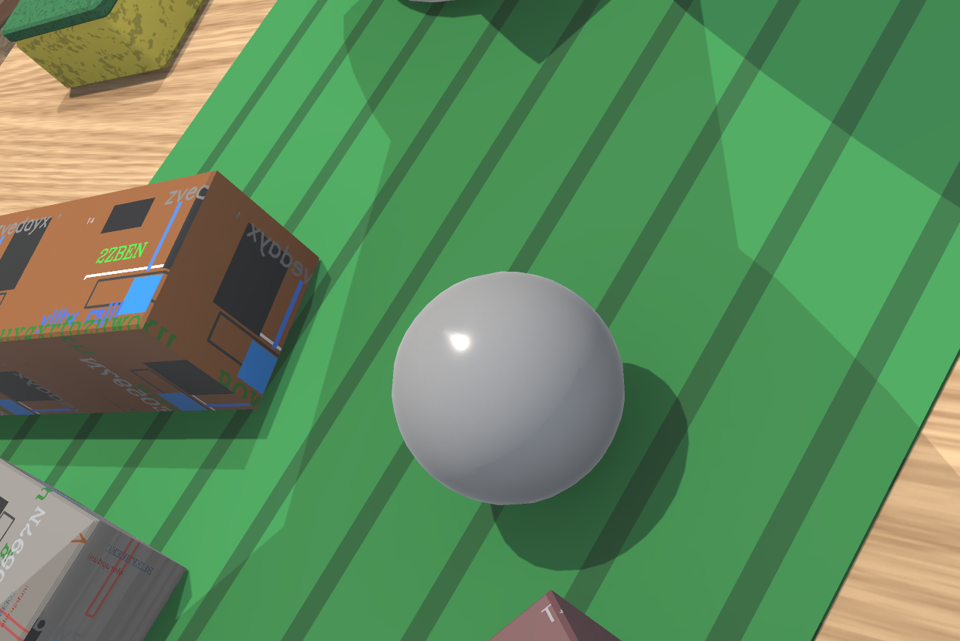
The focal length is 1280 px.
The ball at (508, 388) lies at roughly 21 centimeters from the camera.
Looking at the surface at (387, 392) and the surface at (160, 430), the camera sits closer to the surface at (387, 392).
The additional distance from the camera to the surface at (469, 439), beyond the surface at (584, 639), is 4 centimeters.
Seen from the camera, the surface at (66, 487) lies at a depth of 35 centimeters.
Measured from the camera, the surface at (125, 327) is 29 centimeters away.
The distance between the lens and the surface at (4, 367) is 34 centimeters.
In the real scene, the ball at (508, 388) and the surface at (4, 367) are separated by 19 centimeters, point to point.
